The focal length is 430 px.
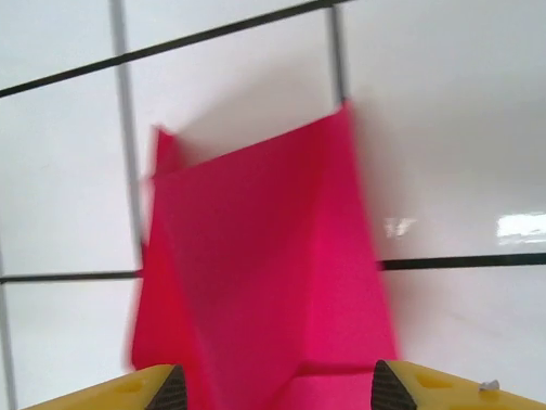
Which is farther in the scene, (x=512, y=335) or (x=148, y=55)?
(x=148, y=55)

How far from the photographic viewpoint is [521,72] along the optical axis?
0.140 meters

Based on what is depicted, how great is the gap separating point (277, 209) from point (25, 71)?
0.531 feet

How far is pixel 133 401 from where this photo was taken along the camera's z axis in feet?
0.231

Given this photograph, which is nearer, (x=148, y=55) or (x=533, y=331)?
(x=533, y=331)

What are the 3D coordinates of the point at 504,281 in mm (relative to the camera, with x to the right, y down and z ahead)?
(78, 26, 143)

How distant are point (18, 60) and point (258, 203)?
163 millimetres

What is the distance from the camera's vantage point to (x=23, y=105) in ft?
0.732

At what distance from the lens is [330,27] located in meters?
0.163

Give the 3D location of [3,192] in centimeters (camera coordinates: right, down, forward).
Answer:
(-14.7, -0.7, 23.0)

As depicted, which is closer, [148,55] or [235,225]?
[235,225]

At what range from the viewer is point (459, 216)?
0.484 ft

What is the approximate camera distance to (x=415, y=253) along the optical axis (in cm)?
15.3

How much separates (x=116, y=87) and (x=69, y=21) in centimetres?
4.4

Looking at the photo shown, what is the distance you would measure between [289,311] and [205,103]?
3.67 inches

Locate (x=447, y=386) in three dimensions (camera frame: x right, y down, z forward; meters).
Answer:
(0.031, 0.032, 0.074)

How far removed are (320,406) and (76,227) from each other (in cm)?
14.3

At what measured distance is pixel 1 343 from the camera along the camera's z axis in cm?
23.4

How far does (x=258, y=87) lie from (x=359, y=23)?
0.045 metres

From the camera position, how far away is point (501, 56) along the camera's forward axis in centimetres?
14.3

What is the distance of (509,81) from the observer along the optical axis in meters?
0.142
